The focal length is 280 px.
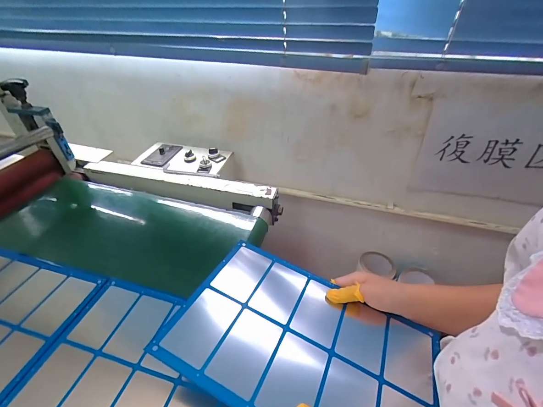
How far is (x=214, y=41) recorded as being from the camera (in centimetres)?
51.8

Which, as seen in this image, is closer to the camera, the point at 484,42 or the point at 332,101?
the point at 484,42

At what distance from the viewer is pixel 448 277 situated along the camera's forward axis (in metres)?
0.768

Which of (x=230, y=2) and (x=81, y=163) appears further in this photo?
(x=81, y=163)

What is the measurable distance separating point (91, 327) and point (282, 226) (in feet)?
1.613

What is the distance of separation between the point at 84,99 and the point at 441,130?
84.5 cm

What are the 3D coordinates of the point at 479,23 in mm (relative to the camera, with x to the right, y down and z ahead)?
(309, -269, 412)

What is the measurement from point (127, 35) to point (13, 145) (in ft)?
1.024

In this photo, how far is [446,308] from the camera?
0.349 m

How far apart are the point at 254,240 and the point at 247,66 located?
13.46 inches

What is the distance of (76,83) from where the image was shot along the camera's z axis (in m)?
0.680

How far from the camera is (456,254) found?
2.404 feet

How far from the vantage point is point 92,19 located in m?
0.593

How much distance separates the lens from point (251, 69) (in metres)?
0.548

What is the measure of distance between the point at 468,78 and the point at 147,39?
0.611 m

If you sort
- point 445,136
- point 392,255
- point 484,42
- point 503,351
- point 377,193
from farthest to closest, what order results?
point 392,255 > point 377,193 > point 445,136 > point 484,42 > point 503,351

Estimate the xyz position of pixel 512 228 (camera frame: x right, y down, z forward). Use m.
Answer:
(0.528, 0.056, 0.607)

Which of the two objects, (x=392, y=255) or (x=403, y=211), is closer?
(x=403, y=211)

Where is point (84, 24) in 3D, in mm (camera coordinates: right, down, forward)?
(-413, -395, 612)

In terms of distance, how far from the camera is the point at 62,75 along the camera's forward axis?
2.185ft

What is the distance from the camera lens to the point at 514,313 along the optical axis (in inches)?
8.70

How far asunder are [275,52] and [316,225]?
462 mm

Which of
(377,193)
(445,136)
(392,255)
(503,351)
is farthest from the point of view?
(392,255)
